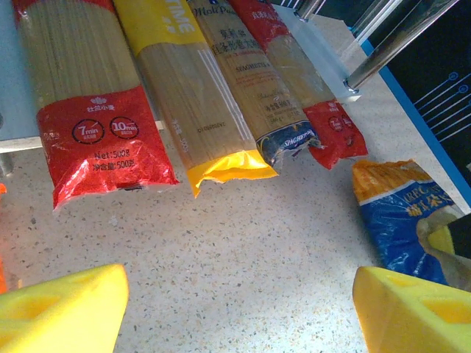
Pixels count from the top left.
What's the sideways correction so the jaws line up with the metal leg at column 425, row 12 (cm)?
right 22.2 cm
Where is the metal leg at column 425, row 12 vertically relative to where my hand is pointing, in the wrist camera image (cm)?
up 9.3 cm
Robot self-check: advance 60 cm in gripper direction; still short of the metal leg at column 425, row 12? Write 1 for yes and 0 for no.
0
